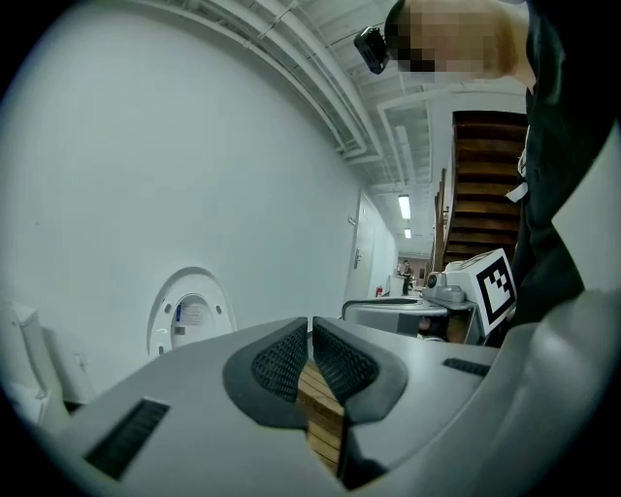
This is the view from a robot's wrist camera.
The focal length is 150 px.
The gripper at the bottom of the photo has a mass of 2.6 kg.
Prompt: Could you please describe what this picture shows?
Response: A fisheye view from a gripper shows its grey body and dark textured fingers in a white-walled room, with a raised toilet lid and seat on the left and a person in dark clothing on the right.

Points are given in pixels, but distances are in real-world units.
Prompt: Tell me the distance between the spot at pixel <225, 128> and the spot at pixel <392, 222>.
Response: ~4.20 m

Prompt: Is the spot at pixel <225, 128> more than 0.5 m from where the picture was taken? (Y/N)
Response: Y

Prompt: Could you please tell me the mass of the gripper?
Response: 2.6 kg

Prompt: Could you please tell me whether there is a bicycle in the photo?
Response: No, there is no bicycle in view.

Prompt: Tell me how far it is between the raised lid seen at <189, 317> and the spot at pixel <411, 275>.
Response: ~5.49 m

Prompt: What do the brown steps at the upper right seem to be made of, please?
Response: They seem to be made of wood.

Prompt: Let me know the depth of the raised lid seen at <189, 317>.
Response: ~0.55 m

